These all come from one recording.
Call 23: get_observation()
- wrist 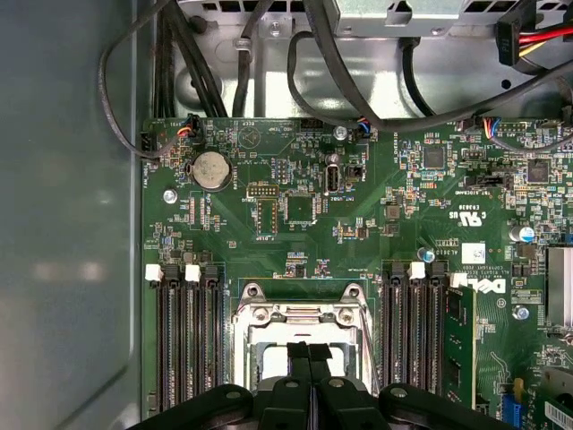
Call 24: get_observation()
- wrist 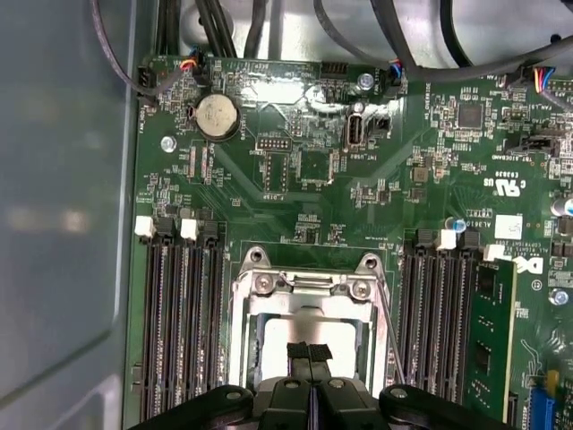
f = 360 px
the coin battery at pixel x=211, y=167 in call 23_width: 2.1 cm
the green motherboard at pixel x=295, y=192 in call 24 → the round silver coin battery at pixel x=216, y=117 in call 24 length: 5.2 cm
